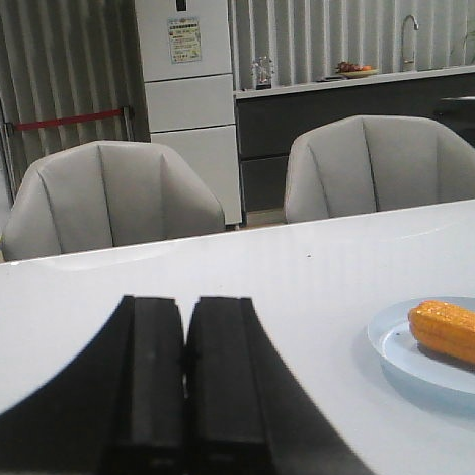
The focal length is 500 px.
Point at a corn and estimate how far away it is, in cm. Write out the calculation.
Location: (446, 328)
Endpoints: (453, 357), (469, 310)
Size in pixels = sqrt((469 - 453)^2 + (357 - 310)^2) = 50 px
Physical size: about 4.7 cm
Distance from the camera = focal length * physical size / size in pixels = 500 * 4.7 / 50 = 47.0 cm
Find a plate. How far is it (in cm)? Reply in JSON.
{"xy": [392, 339], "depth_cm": 51.3}
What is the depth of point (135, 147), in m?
1.19
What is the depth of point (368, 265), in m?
0.71
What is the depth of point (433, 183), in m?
1.09
